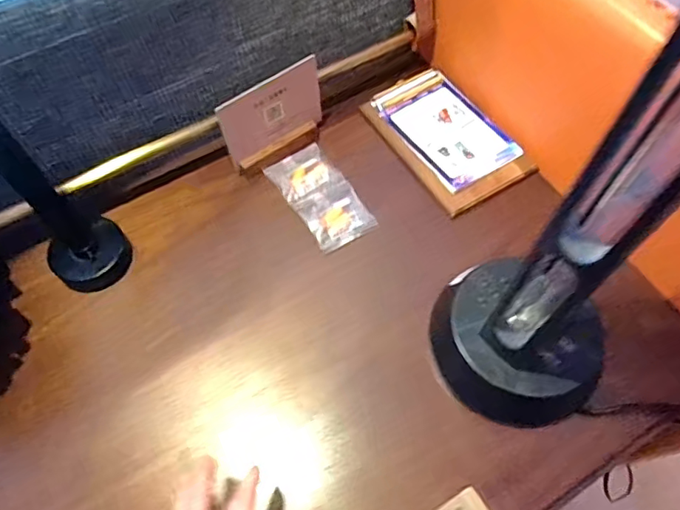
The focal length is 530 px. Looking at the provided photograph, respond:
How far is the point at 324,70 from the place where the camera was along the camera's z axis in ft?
2.11

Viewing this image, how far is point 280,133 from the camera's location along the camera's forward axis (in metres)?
0.59

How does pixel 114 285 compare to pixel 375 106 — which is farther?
pixel 375 106

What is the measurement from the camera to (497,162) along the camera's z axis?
1.954ft

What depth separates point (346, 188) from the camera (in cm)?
58.6

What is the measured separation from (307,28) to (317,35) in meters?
0.02

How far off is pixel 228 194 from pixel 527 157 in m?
0.34

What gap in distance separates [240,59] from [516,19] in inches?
11.09

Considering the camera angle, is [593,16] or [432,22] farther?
[432,22]

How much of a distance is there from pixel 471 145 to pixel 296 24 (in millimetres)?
232

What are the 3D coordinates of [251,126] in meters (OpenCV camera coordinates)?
(-0.093, -0.136, 0.562)

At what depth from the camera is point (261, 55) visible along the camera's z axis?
0.57 meters

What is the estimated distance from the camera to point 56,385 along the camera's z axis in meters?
0.49

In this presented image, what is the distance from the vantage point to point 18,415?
477mm

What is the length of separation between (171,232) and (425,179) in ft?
0.94

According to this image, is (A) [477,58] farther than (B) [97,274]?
Yes

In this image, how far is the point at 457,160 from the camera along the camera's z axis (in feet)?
1.96

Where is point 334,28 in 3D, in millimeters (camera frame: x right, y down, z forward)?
(-6, -255, 601)

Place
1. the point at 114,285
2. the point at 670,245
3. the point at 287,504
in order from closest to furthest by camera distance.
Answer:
the point at 287,504 → the point at 670,245 → the point at 114,285

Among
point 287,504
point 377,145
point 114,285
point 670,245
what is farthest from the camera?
point 377,145

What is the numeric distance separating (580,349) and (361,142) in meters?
0.32

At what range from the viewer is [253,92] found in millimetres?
547

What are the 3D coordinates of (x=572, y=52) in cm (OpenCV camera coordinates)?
(21.7, -19.0, 50.1)
